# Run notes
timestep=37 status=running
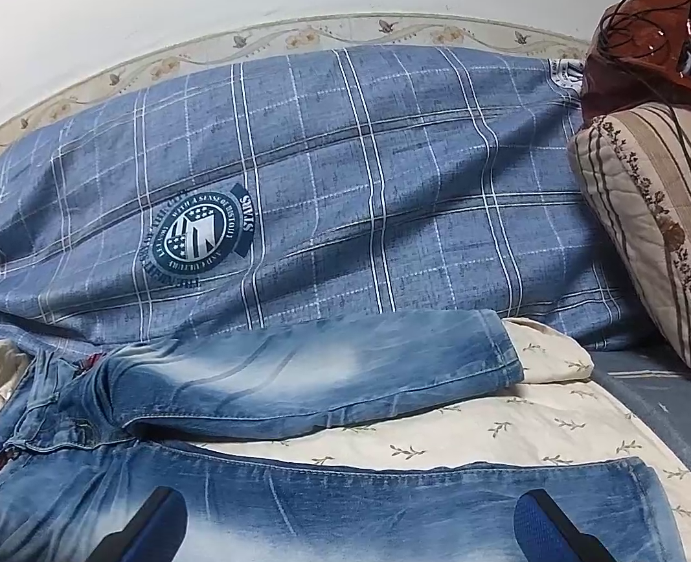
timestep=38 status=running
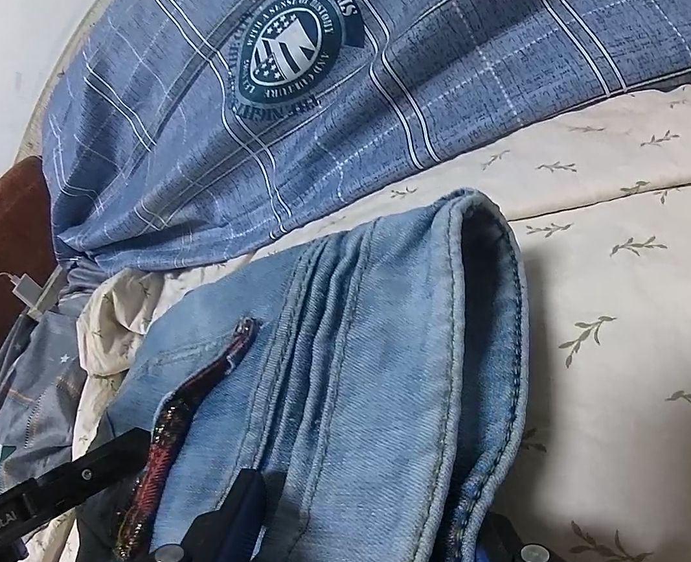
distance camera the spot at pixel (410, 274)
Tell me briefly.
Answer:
Maybe 127 millimetres.
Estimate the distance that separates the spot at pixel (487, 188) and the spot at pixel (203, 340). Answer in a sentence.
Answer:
That's roughly 184 millimetres.
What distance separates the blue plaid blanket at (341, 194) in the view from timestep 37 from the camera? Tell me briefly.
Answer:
496 millimetres, roughly.
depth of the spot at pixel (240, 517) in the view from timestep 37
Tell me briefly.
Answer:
Maybe 211 millimetres.
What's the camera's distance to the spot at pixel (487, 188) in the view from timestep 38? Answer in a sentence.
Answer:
The depth is 232 millimetres.
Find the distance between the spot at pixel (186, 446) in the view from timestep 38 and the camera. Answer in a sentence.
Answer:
The camera is 140 millimetres from the spot at pixel (186, 446) in the view from timestep 38.
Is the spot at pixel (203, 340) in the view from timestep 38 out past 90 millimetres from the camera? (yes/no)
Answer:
yes
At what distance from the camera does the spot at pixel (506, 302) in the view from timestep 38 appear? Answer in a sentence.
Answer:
That's 120 millimetres.
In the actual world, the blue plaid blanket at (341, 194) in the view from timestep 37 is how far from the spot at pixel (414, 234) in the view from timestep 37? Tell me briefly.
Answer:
Around 104 millimetres, point to point.
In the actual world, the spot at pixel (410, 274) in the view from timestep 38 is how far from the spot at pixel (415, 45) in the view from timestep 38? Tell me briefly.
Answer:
About 236 millimetres apart.
